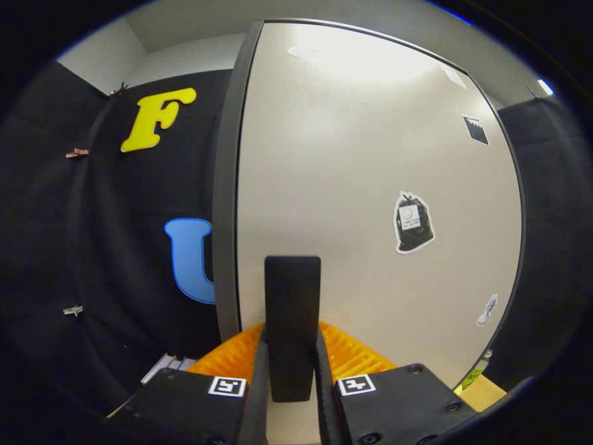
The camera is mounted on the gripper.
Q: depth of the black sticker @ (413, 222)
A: Somewhere near 171 mm.
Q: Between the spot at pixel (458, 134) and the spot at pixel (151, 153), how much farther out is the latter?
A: Approximately 390 mm.
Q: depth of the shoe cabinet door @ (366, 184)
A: About 169 mm.
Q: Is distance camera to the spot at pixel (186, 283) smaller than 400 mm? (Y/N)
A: N
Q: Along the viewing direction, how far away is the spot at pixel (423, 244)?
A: Maybe 173 mm.
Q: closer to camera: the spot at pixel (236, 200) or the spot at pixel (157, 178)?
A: That would be the spot at pixel (236, 200).
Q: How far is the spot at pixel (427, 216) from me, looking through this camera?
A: Roughly 173 mm from the viewpoint.
